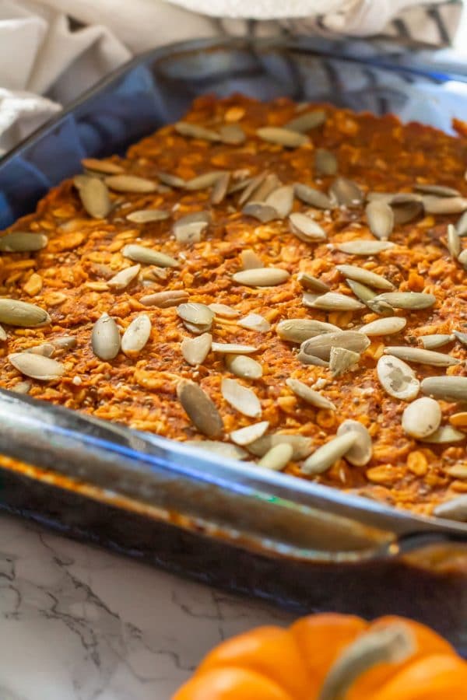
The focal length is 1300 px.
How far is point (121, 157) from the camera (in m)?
0.283
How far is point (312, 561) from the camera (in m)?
0.190
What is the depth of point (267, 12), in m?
0.284
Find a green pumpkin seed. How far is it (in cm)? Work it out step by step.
Position in the image: (421, 356)
Edge pixels: (384, 349), (458, 362)
Size in the image = √((458 − 384)² + (362 − 349)²) = 75 px
Physical size ≈ 1.3 cm
Distance from the camera = focal length × physical size ÷ size in the image = 1300 × 1.3 ÷ 75 = 22.5 cm
